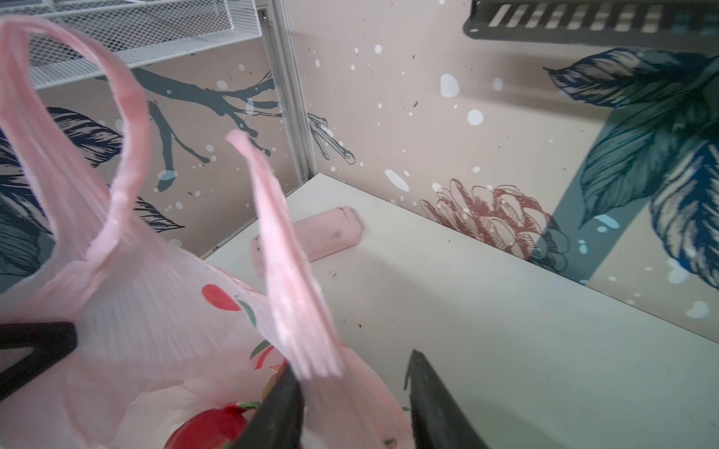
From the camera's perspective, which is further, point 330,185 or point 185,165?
point 330,185

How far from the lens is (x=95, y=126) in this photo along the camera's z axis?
36.5cm

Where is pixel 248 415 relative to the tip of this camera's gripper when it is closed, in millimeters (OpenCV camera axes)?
(-82, 88, 96)

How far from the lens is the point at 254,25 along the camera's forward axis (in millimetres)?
399

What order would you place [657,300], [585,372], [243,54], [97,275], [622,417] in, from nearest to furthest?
[97,275], [622,417], [585,372], [657,300], [243,54]

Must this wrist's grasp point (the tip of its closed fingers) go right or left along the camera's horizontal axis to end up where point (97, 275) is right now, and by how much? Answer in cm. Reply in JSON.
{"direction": "left", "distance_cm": 14.3}

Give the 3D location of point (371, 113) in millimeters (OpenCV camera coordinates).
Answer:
(26, -200, 506)

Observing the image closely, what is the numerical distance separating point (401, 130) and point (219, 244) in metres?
0.472

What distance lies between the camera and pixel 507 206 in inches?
17.29

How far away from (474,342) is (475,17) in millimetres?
363

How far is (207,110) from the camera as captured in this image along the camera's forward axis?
0.474m

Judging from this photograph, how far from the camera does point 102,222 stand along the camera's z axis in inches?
5.17

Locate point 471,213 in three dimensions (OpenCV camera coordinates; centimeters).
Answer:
(21.8, -1.3, 48.8)

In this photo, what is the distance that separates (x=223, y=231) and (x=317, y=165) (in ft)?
0.927

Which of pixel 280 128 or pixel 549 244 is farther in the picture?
pixel 280 128

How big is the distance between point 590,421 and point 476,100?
0.410m

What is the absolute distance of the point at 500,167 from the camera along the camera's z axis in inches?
16.29

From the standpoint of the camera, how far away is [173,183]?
0.470 meters

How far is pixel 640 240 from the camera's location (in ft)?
1.150

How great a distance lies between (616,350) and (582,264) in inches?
4.82

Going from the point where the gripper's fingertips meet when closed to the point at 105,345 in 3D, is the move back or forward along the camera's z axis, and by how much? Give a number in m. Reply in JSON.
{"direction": "forward", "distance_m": 0.057}

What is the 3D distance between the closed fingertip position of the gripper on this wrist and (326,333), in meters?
0.023

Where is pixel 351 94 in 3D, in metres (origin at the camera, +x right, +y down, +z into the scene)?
(-0.014, -0.239, 0.510)

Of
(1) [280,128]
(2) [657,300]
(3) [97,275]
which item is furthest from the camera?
(1) [280,128]

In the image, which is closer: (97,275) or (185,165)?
(97,275)

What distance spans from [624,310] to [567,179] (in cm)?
20.5

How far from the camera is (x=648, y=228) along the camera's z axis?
1.112 ft
